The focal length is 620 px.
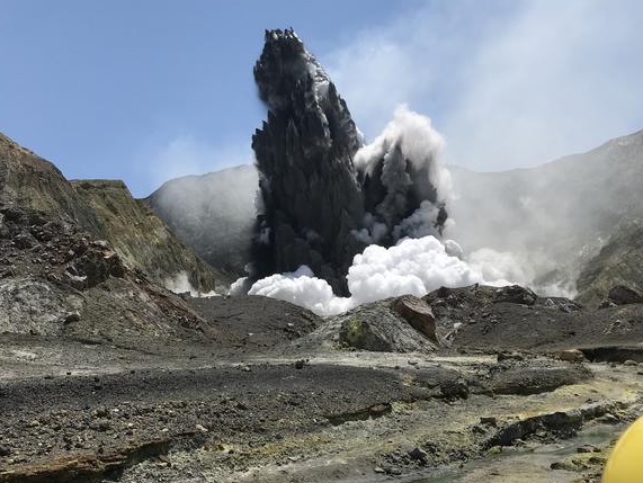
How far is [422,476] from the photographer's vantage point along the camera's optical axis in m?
15.9

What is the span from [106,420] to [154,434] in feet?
4.26

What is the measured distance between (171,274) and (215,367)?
5865cm

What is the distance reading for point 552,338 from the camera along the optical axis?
169 feet

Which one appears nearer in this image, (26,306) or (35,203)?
(26,306)

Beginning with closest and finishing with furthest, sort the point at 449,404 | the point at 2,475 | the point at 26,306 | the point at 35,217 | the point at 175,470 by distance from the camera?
the point at 2,475
the point at 175,470
the point at 449,404
the point at 26,306
the point at 35,217

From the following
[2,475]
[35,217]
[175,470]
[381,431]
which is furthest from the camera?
[35,217]

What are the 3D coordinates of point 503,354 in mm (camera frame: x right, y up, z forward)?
(10451, -6451, 35746)

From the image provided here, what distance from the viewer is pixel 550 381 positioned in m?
27.1

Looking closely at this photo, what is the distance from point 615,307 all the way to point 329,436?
46379mm

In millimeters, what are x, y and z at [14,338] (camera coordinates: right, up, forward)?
(-12427, -3916, 25087)

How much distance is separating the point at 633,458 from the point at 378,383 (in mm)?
17627

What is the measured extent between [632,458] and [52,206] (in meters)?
51.1

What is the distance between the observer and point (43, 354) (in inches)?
920

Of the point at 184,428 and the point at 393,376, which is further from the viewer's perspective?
the point at 393,376

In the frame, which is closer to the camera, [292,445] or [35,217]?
[292,445]

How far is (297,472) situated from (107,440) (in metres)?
4.53

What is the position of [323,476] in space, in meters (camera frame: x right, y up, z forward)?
(0.05, -5.71, 15.17)

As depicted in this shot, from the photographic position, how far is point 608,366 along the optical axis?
36236 millimetres

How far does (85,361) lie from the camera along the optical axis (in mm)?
22963

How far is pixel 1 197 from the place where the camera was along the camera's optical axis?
4499 centimetres

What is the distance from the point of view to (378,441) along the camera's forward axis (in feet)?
59.1

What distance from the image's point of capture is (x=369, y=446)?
17580 millimetres
